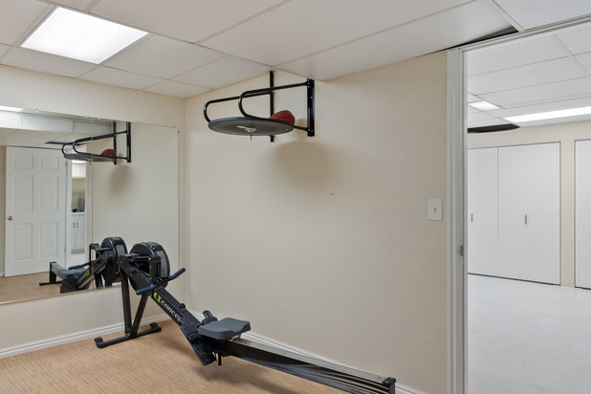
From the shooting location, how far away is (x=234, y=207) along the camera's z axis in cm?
397

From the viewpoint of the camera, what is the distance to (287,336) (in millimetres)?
3586

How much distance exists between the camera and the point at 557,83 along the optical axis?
4.18 meters

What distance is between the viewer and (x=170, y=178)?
429 centimetres

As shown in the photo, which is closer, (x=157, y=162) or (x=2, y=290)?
(x=2, y=290)

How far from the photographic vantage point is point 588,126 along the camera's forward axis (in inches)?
260

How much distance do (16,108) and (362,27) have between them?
8.99 feet

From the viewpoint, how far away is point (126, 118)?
3.88m

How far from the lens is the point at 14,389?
2.56 meters

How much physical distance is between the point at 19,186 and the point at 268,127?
221cm

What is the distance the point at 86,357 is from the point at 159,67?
2.42 m

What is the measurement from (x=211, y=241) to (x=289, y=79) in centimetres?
176

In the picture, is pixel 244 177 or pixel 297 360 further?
pixel 244 177

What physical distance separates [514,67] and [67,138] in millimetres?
3719

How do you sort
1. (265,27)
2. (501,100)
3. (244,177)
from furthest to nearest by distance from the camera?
(501,100) → (244,177) → (265,27)

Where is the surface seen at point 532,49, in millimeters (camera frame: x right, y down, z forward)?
(1545, -990, 3124)

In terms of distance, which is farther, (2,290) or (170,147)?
(170,147)

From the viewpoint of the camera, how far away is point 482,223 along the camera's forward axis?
7702 millimetres

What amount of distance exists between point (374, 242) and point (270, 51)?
1.49 meters

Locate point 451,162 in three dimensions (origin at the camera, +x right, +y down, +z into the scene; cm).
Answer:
(92, -21, 275)

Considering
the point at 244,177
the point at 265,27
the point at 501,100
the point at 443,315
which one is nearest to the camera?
the point at 265,27

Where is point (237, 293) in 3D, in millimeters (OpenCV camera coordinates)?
(-580, 924, 3972)

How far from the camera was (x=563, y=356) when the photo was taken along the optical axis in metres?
3.94
